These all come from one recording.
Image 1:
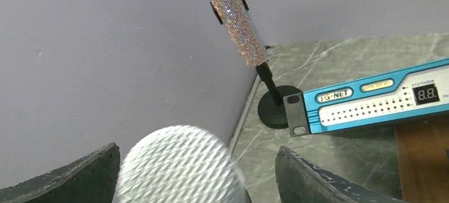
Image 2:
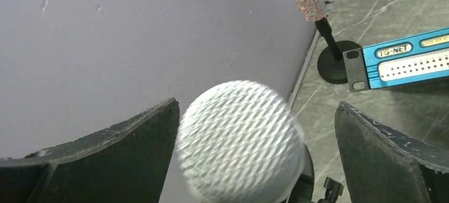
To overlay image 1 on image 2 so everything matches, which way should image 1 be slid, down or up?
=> up
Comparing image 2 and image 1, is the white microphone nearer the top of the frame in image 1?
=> no
